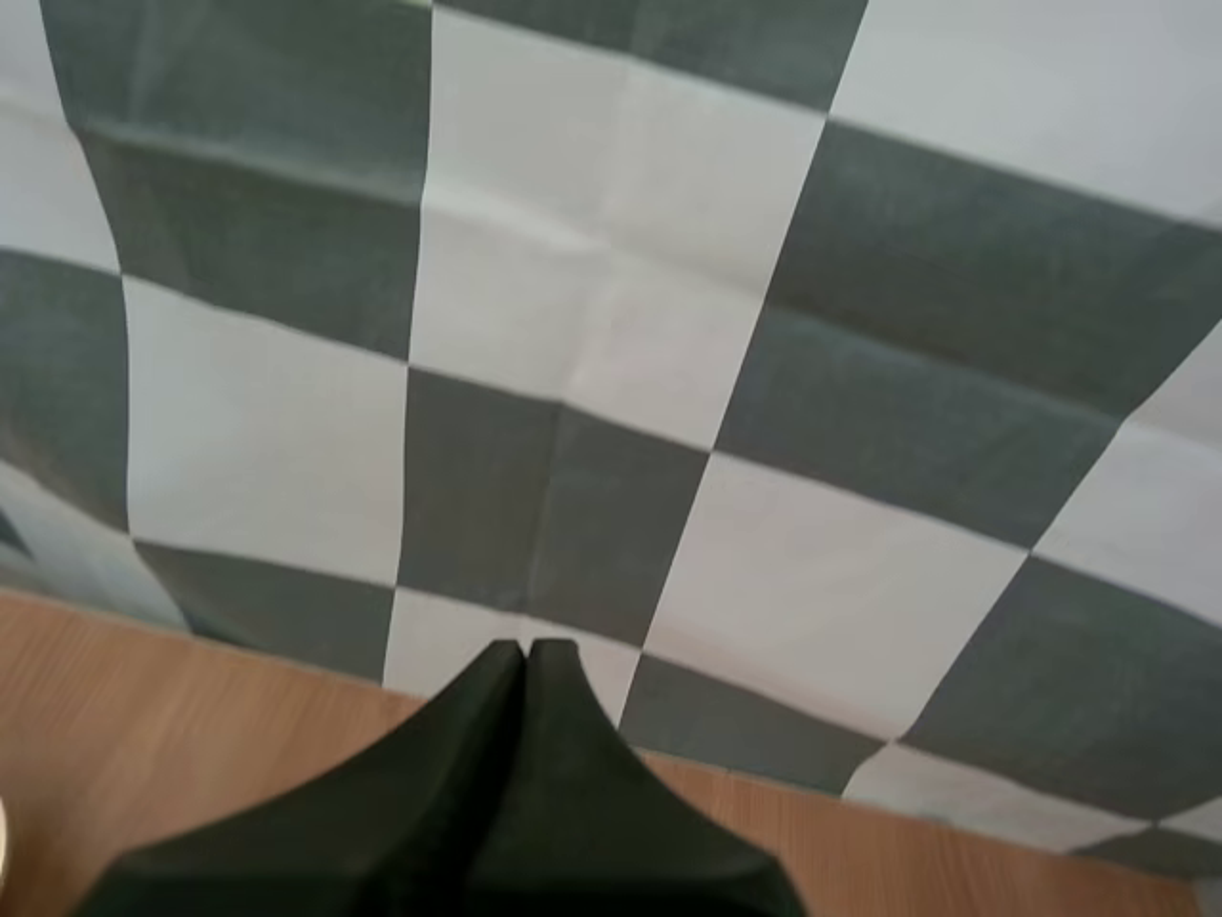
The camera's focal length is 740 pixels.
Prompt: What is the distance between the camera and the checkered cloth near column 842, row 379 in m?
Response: About 0.322 meters

